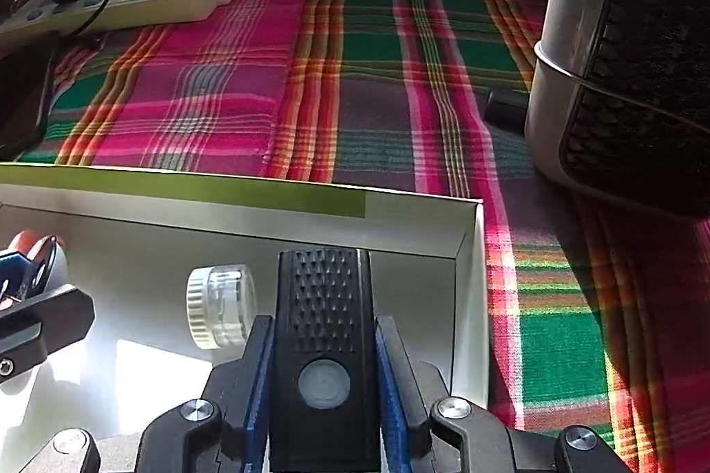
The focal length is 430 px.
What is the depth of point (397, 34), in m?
0.26
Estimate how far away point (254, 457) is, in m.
0.07
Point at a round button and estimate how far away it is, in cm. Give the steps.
Pixel: (324, 380)
Opposite edges: (298, 383), (350, 383)
Size in pixels = 350 - 298 = 52 px
Real size ~ 1.3 cm
Depth = focal length * real size / size in pixels = 430 * 1.3 / 52 = 10.8 cm
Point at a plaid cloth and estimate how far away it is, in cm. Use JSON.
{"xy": [596, 333], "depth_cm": 13.4}
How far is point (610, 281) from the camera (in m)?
0.14
